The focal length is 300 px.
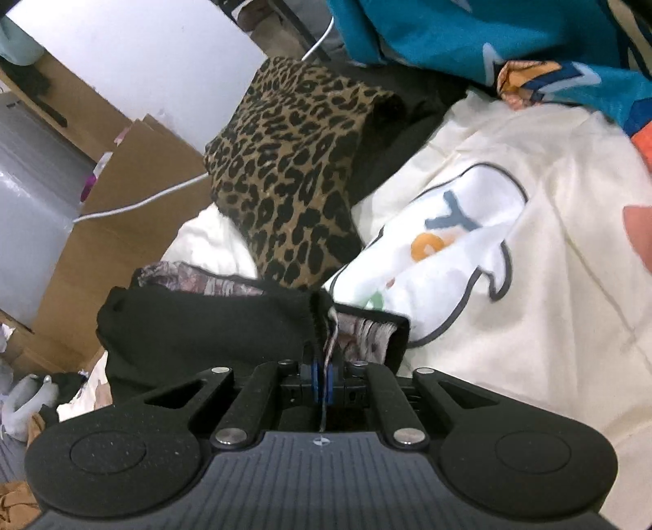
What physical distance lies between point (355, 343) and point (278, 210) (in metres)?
0.15

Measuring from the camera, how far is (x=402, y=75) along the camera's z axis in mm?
265

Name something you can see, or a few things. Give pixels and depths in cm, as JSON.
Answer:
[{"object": "leopard-print garment", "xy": [301, 175], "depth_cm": 24.3}]

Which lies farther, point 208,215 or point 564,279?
point 208,215

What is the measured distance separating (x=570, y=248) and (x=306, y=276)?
0.18 meters

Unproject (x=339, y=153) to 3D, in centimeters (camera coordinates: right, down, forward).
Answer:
(1.3, -9.6, 22.0)

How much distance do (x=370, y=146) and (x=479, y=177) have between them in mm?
94

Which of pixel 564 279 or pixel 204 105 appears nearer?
pixel 564 279

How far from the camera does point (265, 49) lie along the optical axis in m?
0.60

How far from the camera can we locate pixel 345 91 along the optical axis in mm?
270

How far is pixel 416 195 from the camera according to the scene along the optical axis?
0.22 metres

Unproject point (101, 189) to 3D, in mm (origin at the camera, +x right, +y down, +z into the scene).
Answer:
(-395, -157, 419)

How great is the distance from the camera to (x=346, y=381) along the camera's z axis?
9.3 cm

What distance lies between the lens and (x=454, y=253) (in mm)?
156

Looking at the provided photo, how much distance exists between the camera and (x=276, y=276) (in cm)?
25.1

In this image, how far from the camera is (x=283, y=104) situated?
30.7 centimetres

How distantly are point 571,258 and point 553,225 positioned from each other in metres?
0.02

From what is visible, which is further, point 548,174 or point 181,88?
point 181,88
